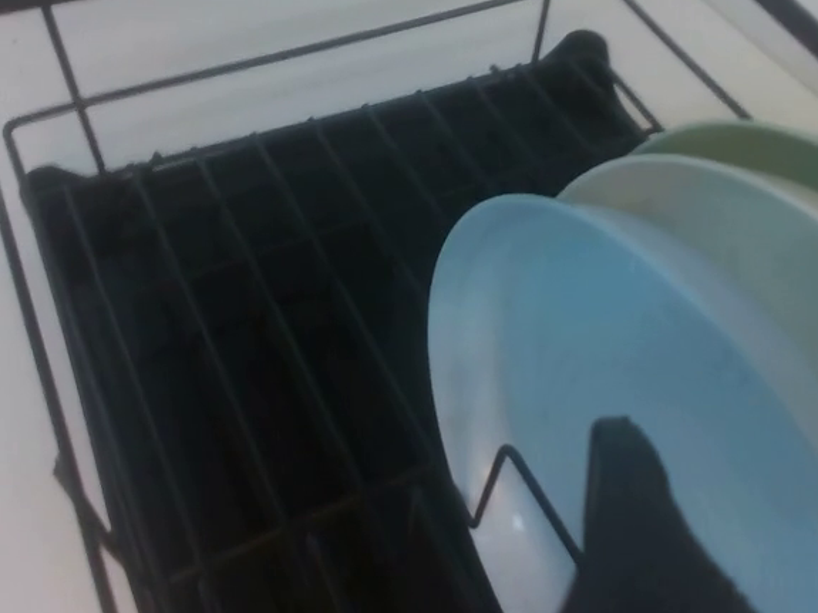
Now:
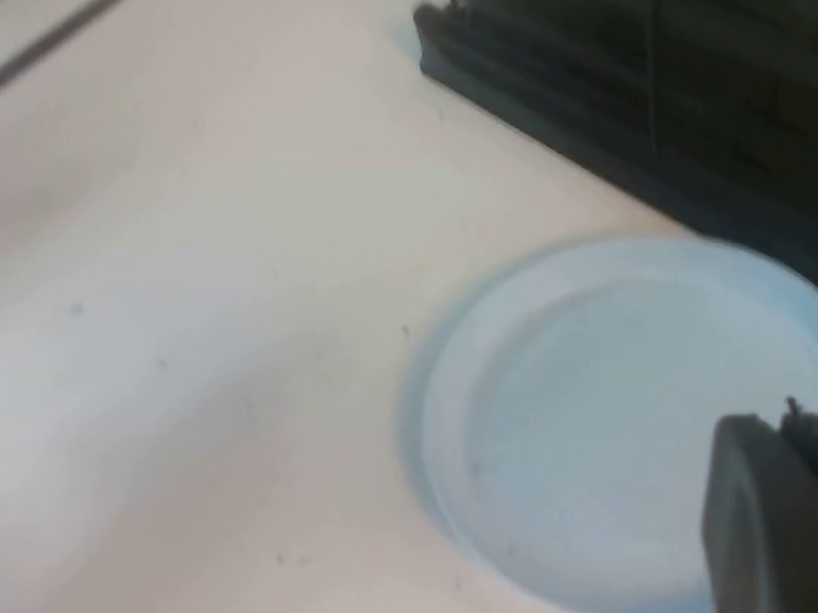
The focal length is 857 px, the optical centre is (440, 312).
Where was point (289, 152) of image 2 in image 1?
out of view
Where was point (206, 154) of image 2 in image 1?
out of view
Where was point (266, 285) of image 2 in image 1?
out of view
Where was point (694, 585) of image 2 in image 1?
out of view
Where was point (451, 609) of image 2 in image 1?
out of view
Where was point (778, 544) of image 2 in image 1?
on the gripper
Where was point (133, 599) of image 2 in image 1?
out of view
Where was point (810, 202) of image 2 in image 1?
out of view
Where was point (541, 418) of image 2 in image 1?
out of view
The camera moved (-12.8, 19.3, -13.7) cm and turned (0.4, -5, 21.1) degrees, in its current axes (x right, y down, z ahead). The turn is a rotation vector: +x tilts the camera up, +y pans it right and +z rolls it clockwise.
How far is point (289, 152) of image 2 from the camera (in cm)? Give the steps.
Match in image 1: out of view, so can't triangulate
Depth by eye ≈ 54.6 cm
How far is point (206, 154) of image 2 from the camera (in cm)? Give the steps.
Match in image 1: out of view, so can't triangulate
Depth by eye ≈ 56.2 cm
